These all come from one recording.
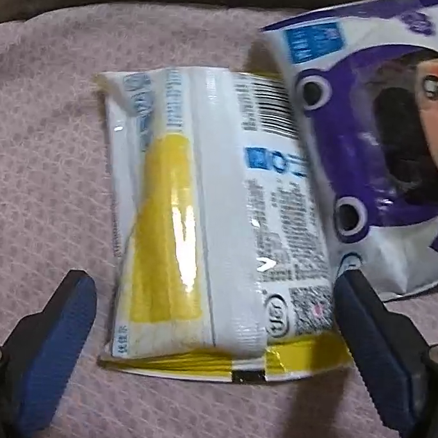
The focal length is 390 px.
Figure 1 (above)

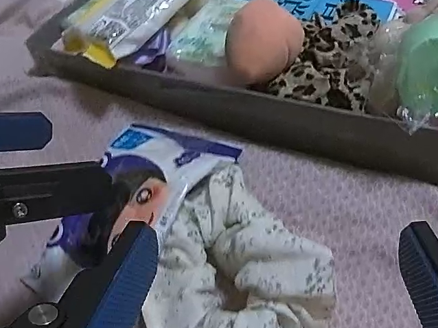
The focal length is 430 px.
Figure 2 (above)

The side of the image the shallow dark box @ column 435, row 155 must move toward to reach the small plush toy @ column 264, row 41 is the left.
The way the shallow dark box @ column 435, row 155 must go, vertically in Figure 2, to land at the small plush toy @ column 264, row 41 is up.
